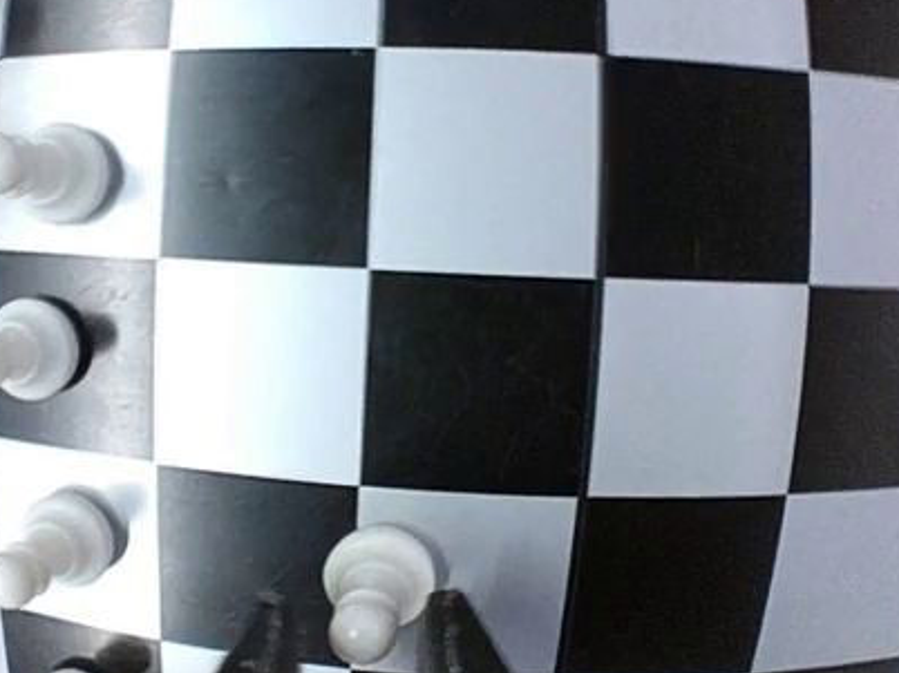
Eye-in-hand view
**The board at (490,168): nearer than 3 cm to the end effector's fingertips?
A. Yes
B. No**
B. No

